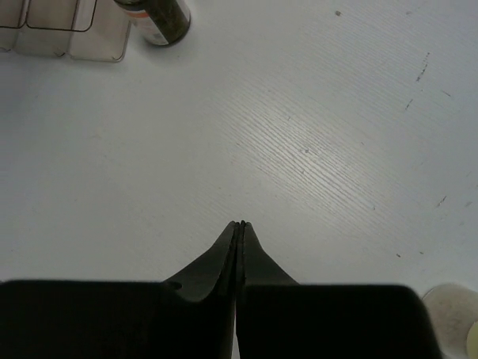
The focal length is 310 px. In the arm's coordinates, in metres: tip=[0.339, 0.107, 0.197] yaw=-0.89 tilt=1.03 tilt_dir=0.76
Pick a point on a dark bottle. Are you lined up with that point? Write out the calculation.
Dark bottle: at (162, 20)
Going straight down, the gripper lands at: (270, 233)
Offset right in the image ≈ -0.109 m
Offset up in the image ≈ 0.220 m
Image right, in the arm's axes = (cos(yaw), sin(yaw)) = (cos(-0.89), sin(-0.89)) = (0.629, -0.777)
Image up, in the arm's axes = (-sin(yaw), cos(yaw)) = (0.777, 0.629)
Move = offset right × image right + offset up × image up = -0.109 × (0.629, -0.777) + 0.220 × (0.777, 0.629) = (0.102, 0.223) m
Target = tip + move = (0.339, 0.107) + (0.102, 0.223) = (0.441, 0.330) m
Distance to move = √(0.102² + 0.223²) = 0.245 m
Lined up (within 0.02 m)? 0.245 ≥ 0.02, so no
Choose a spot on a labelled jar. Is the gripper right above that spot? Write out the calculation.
Labelled jar: at (460, 316)
Going straight down, the gripper lands at: (270, 233)
Offset right in the image ≈ 0.172 m
Offset up in the image ≈ -0.072 m
Image right, in the arm's axes = (cos(yaw), sin(yaw)) = (cos(-0.89), sin(-0.89)) = (0.629, -0.777)
Image up, in the arm's axes = (-sin(yaw), cos(yaw)) = (0.777, 0.629)
Move = offset right × image right + offset up × image up = 0.172 × (0.629, -0.777) + (-0.072) × (0.777, 0.629) = (0.052, -0.179) m
Target = tip + move = (0.339, 0.107) + (0.052, -0.179) = (0.391, -0.072) m
Distance to move = √(0.052² + (-0.179)²) = 0.186 m
Lined up (within 0.02 m)? 0.186 ≥ 0.02, so no
